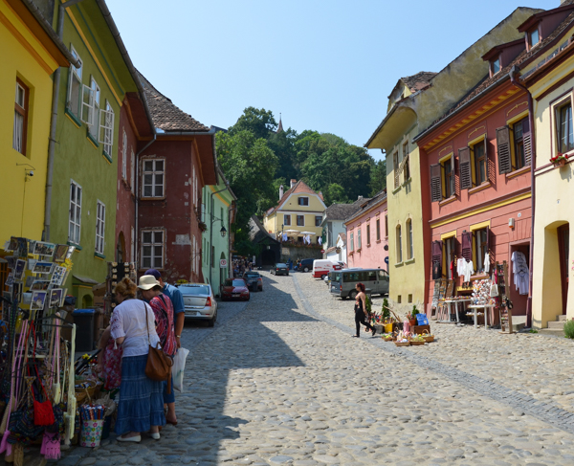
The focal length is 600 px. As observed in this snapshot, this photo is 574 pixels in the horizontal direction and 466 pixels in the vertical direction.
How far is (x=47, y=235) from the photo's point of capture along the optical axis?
11469 mm

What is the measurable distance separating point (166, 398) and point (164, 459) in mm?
1270

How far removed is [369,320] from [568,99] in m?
8.03

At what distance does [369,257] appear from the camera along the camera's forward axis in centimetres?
4553

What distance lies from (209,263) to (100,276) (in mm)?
19203

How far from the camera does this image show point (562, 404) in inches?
293

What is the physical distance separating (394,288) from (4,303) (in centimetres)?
2428

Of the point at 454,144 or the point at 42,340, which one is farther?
the point at 454,144

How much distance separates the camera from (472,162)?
66.8 ft

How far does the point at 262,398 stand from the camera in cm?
814

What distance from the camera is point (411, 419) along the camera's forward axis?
271 inches

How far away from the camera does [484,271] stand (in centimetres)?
1906

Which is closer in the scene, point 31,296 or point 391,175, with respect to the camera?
point 31,296

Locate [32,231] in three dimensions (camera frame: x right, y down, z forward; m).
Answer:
(-4.64, -0.03, 10.94)

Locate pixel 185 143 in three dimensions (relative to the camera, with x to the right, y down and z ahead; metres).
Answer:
(-4.36, -3.84, 25.67)

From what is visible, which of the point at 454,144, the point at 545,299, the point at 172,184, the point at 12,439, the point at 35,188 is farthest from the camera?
the point at 172,184

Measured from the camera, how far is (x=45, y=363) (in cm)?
557

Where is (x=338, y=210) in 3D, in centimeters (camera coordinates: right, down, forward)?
(641, -275, 7519)

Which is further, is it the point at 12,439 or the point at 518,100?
the point at 518,100

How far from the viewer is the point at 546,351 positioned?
1205 cm

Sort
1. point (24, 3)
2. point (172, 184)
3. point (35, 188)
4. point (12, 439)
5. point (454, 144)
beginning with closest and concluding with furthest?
point (12, 439) → point (24, 3) → point (35, 188) → point (454, 144) → point (172, 184)

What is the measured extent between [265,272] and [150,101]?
44261 mm

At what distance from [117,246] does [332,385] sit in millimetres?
12342
